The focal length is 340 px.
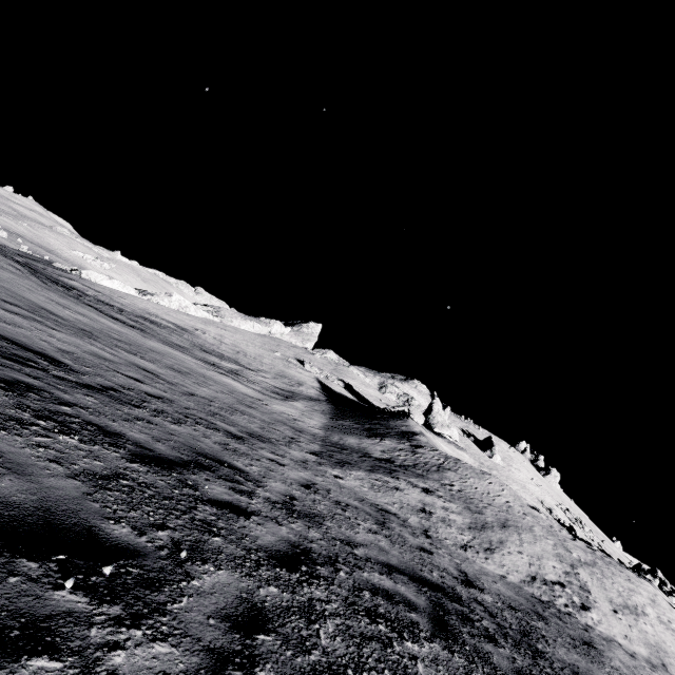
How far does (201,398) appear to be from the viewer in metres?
10.9

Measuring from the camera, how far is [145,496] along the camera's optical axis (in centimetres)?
332

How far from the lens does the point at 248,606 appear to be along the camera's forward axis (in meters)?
2.52

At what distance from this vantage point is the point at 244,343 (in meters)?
35.0

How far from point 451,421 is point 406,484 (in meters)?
45.7

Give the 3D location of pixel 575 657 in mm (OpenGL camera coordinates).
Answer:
(4435, -5968, -6293)

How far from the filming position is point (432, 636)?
381 centimetres

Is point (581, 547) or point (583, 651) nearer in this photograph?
point (583, 651)

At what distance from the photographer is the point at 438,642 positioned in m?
3.72

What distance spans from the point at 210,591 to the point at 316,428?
48.4 ft

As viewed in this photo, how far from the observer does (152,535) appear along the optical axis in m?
2.74

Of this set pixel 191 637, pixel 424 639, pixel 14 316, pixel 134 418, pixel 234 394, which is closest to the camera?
pixel 191 637

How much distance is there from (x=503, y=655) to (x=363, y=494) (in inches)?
236

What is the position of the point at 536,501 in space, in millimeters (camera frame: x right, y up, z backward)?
(25146, -20743, -42688)

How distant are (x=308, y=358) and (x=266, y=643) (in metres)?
43.4

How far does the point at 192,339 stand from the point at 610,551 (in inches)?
2422

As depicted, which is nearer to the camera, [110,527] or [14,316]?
[110,527]

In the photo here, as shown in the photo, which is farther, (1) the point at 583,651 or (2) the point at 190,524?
(1) the point at 583,651

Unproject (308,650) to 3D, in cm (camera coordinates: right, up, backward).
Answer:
(-21, -223, -241)

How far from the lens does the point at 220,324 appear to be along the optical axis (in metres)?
38.5

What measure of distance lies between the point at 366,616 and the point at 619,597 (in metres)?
15.3

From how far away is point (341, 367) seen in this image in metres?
50.5

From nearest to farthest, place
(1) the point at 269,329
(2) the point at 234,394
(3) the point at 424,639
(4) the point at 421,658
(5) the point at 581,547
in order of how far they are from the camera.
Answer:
(4) the point at 421,658 → (3) the point at 424,639 → (2) the point at 234,394 → (5) the point at 581,547 → (1) the point at 269,329
